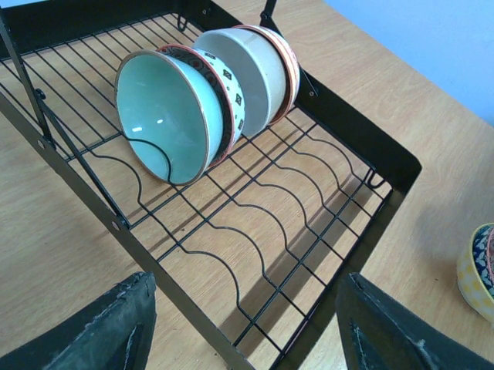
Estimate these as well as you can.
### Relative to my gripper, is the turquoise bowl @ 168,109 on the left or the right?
left

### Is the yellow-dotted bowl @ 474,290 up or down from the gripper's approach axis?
down

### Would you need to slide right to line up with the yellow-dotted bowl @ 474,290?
Yep.

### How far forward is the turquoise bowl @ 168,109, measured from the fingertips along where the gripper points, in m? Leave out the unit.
0.235

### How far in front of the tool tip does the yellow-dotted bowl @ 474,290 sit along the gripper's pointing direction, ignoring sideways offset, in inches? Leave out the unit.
6.1

